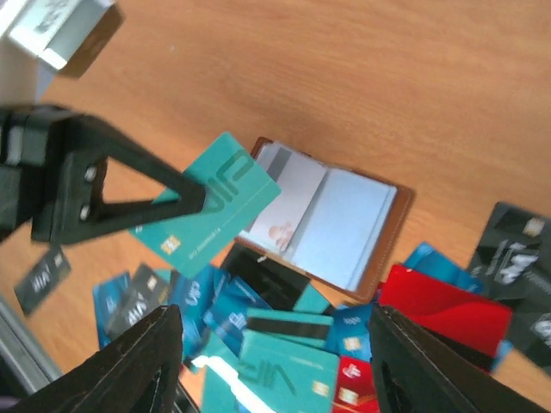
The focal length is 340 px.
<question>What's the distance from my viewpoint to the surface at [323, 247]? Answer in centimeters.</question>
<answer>29.1 centimeters</answer>
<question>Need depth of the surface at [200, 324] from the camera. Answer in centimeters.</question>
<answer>32.0 centimeters</answer>
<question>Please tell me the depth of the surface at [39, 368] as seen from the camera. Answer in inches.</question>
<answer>14.9 inches</answer>
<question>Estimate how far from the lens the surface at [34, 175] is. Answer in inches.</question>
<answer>6.0 inches</answer>
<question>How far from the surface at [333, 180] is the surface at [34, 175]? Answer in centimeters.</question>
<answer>22.2 centimeters</answer>
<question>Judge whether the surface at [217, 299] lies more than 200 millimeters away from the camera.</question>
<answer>Yes</answer>
